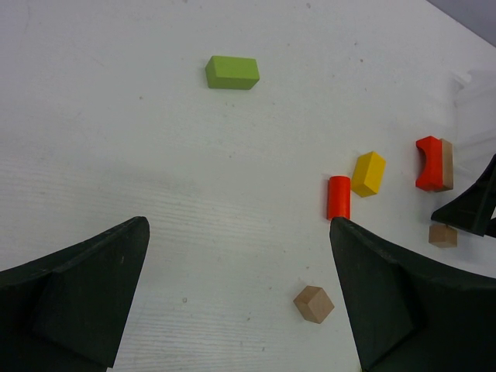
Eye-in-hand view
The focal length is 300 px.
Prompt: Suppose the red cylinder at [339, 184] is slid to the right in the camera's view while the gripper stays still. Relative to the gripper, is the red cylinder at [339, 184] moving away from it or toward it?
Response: away from it

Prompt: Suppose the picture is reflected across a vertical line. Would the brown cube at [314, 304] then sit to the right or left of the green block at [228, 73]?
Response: left

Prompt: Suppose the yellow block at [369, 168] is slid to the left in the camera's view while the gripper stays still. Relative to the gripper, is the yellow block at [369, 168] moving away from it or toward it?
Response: toward it

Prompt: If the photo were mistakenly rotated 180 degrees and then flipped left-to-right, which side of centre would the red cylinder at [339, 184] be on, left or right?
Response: right

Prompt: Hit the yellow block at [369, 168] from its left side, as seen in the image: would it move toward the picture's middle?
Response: no

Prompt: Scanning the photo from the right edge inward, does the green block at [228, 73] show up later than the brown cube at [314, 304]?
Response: yes

